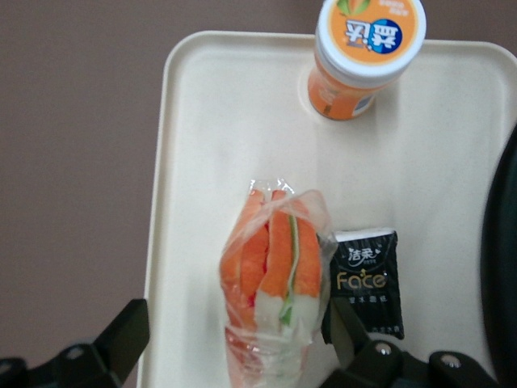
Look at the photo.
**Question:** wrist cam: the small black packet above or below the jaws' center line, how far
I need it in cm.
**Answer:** up 0.3

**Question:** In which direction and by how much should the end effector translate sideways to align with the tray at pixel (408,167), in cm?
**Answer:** right 11.8

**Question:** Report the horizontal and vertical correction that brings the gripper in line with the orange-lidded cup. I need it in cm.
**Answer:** right 6.3 and up 12.9

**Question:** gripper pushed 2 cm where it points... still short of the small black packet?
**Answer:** Yes

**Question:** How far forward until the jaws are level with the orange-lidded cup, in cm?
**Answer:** 1.6

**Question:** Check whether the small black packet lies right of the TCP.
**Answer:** Yes

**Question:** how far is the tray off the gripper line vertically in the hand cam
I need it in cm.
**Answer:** up 6.3

